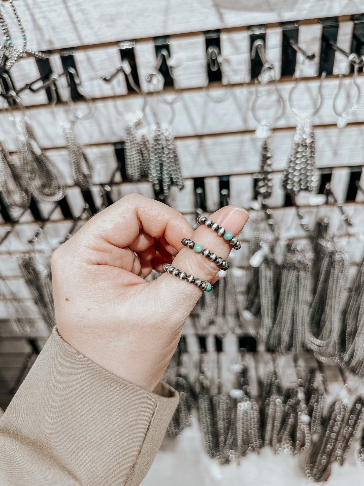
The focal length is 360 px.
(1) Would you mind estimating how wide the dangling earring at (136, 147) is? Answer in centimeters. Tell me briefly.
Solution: About 3.5 centimetres, judging by the image.
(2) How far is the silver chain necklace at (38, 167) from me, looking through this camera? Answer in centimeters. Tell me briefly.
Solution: It's roughly 55.0 centimetres from the lens.
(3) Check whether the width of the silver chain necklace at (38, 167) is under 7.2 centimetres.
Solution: Yes
